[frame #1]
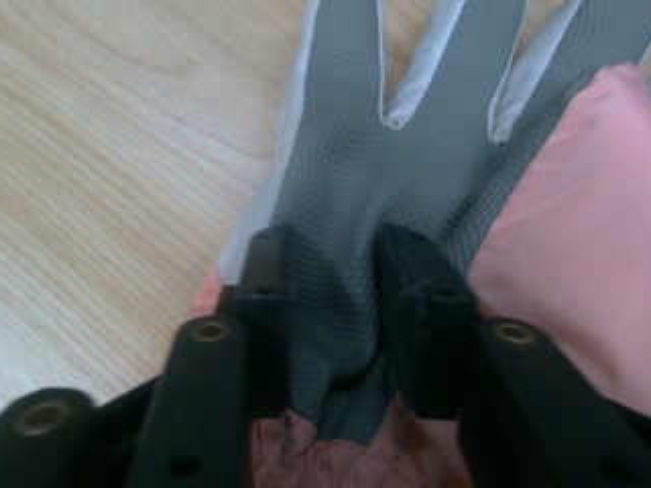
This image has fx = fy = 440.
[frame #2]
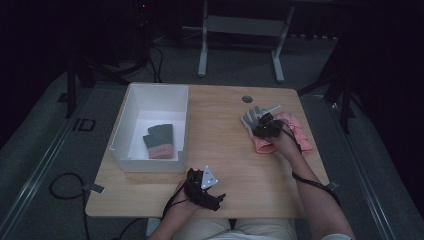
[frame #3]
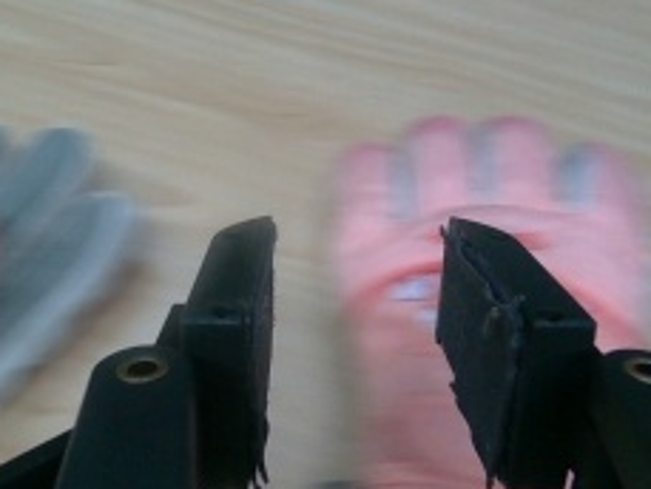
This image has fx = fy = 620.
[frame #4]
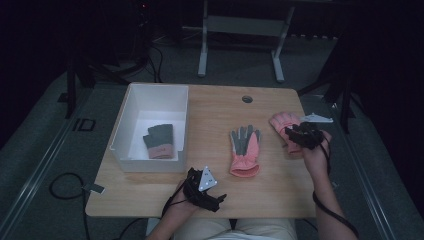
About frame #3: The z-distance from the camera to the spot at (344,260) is 20 centimeters.
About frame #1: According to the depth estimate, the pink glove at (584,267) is 10 centimeters from the camera.
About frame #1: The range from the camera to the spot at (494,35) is 11 centimeters.
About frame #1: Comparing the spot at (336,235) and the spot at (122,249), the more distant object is the spot at (122,249).
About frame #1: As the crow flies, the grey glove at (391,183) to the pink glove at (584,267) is 4 centimeters.
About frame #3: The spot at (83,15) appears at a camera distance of 31 centimeters.
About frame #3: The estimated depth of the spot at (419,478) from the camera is 15 centimeters.
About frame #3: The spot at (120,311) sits 22 centimeters from the camera.
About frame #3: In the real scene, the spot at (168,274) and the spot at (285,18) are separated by 16 centimeters, point to point.
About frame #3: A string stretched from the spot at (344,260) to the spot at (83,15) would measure 20 centimeters.
